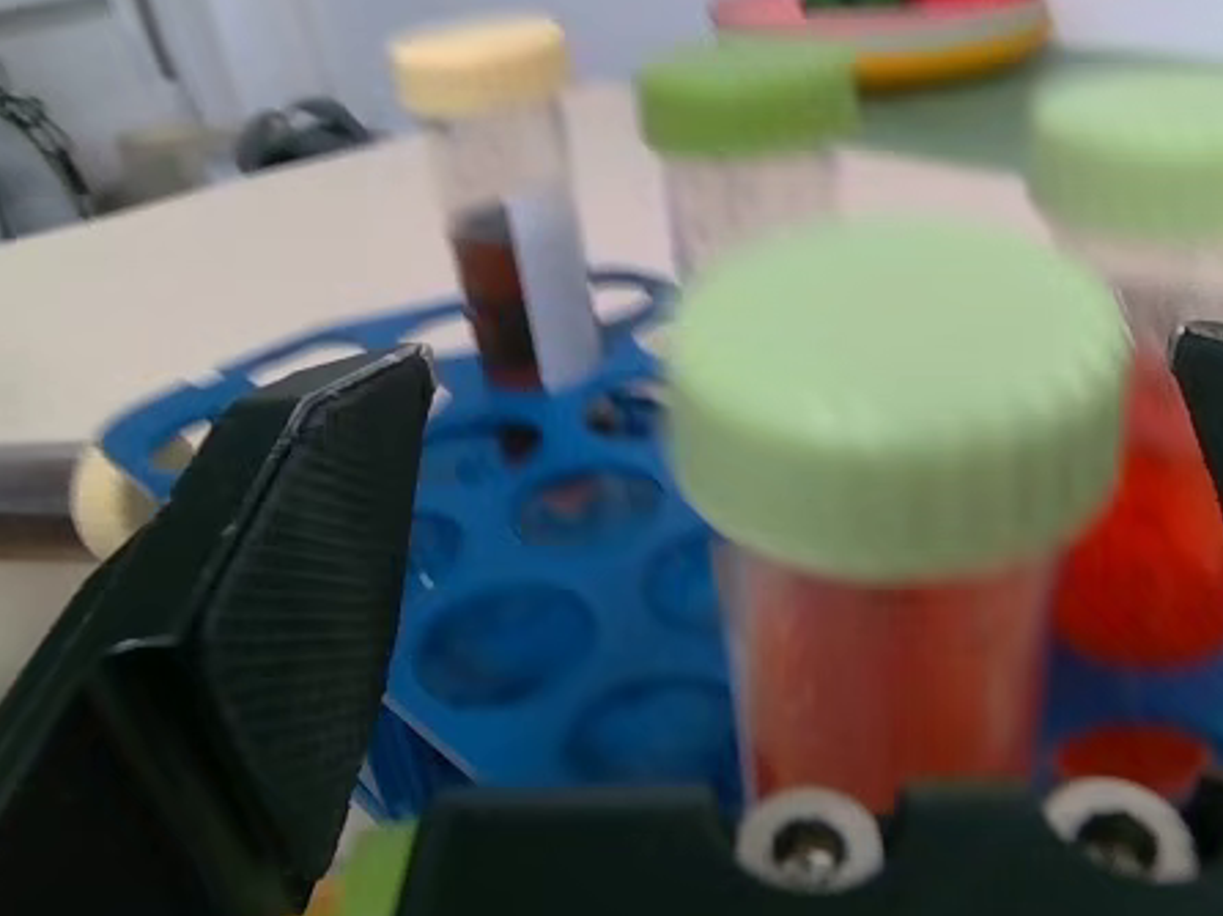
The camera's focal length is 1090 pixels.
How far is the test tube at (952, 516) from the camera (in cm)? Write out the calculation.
Actual size ≈ 2.7 cm
Endpoints: (706, 516), (1090, 516)
Size in the image = 1090 - 706 = 384 px
Distance from the camera = focal length * actual size / size in the image = 1090 * 2.7 / 384 = 7.7 cm
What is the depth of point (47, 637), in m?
0.06
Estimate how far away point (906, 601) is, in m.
0.08
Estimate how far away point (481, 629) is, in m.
0.16
